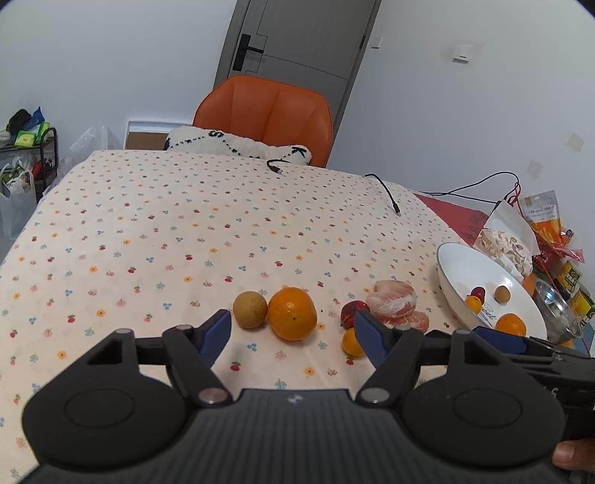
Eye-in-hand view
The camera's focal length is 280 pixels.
sensor-to-brownish-green round fruit at x=250, y=309 distance (mm): 196
the flower-print tablecloth at x=185, y=223 z-depth (mm): 292
the brownish-green round fruit at x=250, y=309 real width (mm): 26
